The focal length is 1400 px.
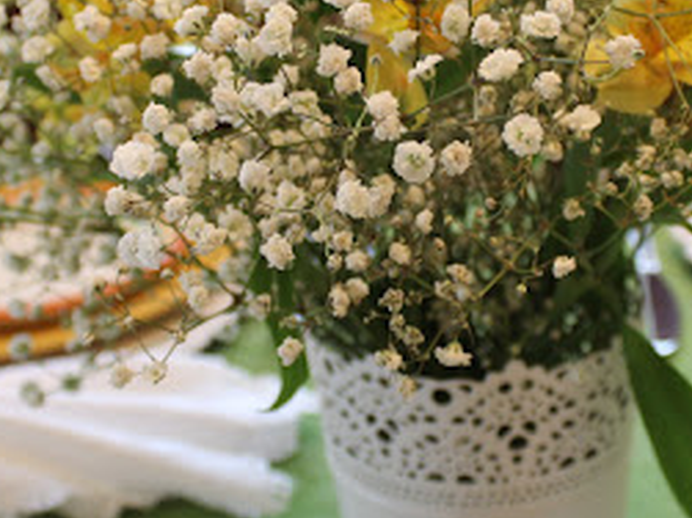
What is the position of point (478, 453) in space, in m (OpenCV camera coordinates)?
(0.05, 0.08, 0.56)

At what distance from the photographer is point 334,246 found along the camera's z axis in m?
0.43

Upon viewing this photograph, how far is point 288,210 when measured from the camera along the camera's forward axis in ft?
1.43

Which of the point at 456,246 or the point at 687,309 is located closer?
the point at 456,246

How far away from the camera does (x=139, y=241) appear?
1.39ft

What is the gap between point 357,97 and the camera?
47 centimetres

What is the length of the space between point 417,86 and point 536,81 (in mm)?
37

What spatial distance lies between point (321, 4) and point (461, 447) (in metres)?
0.19

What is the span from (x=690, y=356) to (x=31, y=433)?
0.40 meters

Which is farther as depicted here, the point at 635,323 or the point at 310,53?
the point at 635,323

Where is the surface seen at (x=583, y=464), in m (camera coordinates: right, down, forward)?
(0.10, 0.08, 0.57)

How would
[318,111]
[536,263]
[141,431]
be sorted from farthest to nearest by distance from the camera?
[141,431] > [536,263] > [318,111]

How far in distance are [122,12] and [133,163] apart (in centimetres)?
10

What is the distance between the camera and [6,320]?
36.7 inches

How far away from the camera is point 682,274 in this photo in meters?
0.99

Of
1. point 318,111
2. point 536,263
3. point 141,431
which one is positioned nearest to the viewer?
point 318,111

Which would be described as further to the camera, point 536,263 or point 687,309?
point 687,309

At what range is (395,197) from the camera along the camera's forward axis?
51 centimetres

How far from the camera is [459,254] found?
534 millimetres

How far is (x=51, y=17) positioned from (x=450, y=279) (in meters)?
0.17

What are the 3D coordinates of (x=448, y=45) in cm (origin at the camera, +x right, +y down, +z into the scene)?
(3, -7, 46)

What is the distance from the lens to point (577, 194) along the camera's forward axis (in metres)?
0.48

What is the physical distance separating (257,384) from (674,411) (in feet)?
1.19
